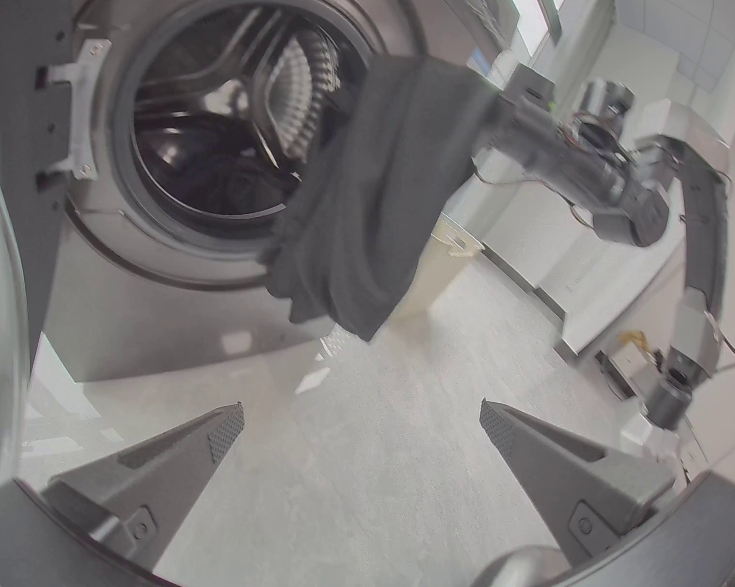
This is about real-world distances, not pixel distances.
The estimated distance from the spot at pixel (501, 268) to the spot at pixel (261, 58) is 249.2 centimetres.
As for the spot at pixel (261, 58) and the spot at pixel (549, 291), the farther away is the spot at pixel (549, 291).
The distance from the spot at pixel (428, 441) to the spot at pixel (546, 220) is 220.2 centimetres.
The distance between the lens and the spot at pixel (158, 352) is 35.4 centimetres.
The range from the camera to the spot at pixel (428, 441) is 58.9 centimetres.
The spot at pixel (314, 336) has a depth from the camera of 61.9 centimetres.
